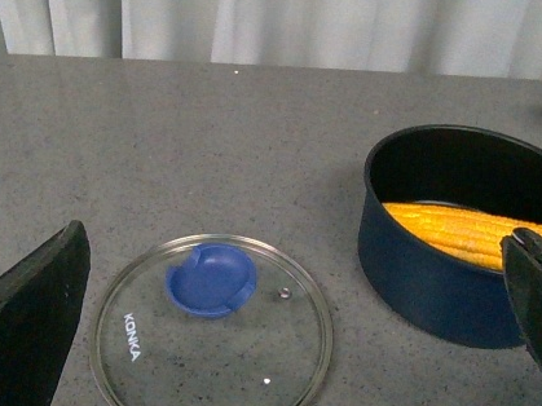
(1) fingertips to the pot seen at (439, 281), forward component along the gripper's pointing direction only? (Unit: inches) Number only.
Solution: 6.3
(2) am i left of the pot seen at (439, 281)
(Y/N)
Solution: Y
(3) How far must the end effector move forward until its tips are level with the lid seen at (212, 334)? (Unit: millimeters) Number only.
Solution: 161
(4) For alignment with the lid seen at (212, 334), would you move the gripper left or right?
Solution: left
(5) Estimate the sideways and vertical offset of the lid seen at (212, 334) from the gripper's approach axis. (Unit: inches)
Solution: left by 1.2 and down by 8.9
